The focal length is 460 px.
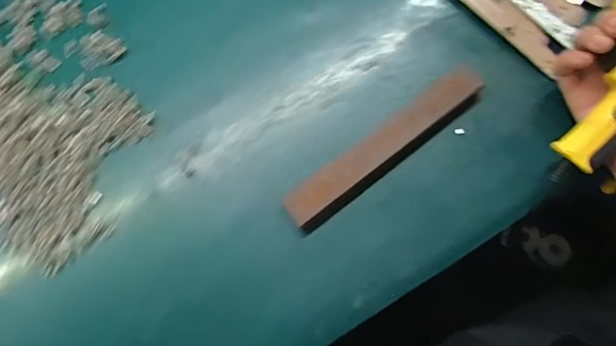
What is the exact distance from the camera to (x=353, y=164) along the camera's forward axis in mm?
381

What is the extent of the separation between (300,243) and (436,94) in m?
0.172

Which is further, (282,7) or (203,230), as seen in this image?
(282,7)

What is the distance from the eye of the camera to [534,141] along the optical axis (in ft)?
1.279

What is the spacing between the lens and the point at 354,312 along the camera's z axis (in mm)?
360

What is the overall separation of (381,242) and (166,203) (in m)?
0.183

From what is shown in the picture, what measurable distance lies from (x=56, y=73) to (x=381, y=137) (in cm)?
30.2

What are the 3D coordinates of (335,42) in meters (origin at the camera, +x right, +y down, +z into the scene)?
(0.025, -0.121, 0.426)

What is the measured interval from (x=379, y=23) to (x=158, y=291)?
30.7 centimetres

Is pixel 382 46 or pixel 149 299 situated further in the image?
pixel 382 46

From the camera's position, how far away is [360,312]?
0.361 m

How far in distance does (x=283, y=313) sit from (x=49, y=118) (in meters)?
0.269

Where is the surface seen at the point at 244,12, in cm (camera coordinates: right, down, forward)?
(-6.1, -15.5, 44.4)

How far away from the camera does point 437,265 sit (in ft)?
1.213

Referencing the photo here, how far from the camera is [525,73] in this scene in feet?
1.339

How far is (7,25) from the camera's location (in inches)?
17.32

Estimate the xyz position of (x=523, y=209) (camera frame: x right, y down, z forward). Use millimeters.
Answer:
(176, 30, 376)

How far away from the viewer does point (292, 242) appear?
14.94 inches

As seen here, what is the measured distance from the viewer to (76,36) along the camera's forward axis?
0.433m

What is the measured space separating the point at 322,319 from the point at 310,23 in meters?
0.265

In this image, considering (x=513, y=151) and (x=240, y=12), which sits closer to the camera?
(x=513, y=151)
